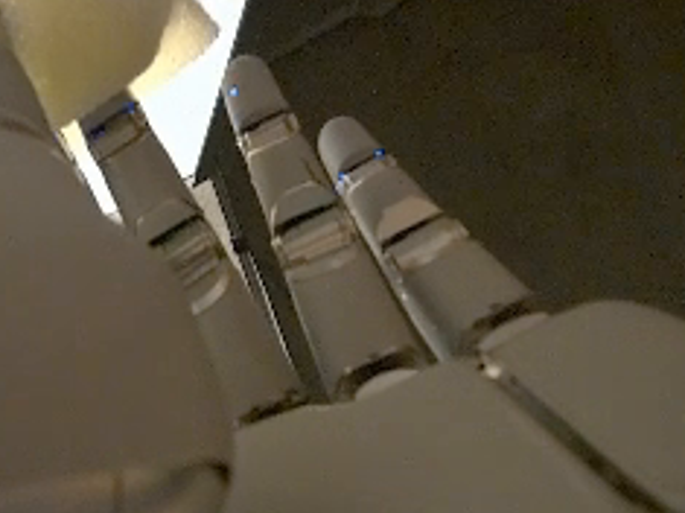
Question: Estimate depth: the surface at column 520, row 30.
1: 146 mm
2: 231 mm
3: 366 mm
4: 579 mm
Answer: 4

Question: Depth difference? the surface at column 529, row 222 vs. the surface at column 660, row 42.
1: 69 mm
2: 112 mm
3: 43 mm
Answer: 2

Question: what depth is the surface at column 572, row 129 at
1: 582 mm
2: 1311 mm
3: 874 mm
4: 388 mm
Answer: 1

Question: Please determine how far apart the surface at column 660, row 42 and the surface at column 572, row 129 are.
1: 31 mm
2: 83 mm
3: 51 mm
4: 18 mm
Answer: 2

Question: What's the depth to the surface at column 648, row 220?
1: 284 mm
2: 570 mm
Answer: 2

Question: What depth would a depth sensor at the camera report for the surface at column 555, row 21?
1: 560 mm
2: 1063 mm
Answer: 1

